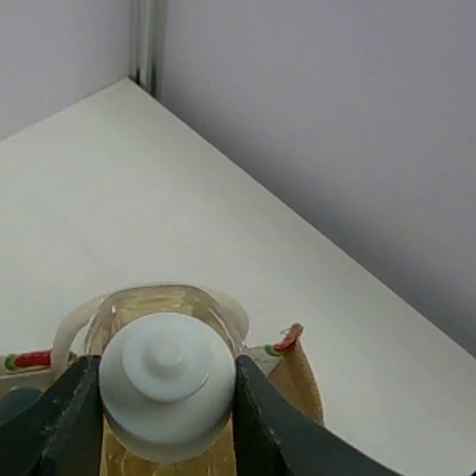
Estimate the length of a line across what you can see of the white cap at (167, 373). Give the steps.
Physical size: about 3.1 cm
Endpoints: (167, 313), (167, 461)
Size in pixels = 461 - 313 = 148 px
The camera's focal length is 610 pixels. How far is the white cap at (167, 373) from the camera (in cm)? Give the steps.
Distance from the camera = focal length * physical size / size in pixels = 610 * 3.1 / 148 = 12.8 cm
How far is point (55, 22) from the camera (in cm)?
63.3
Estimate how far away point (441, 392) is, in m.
0.555
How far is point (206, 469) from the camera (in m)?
0.160
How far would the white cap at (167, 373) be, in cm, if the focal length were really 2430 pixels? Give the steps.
Distance from the camera = focal length * physical size / size in pixels = 2430 * 3.1 / 148 = 50.9 cm
